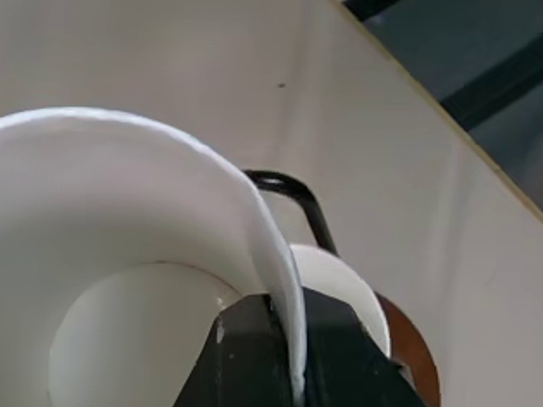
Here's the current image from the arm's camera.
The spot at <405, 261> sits 0.32 meters from the camera.
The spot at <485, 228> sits 0.32 meters from the camera.
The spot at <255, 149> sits 0.36 meters from the camera.
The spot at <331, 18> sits 0.38 meters from the camera.
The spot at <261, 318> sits 0.08 meters from the camera.
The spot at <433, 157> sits 0.34 meters from the camera.
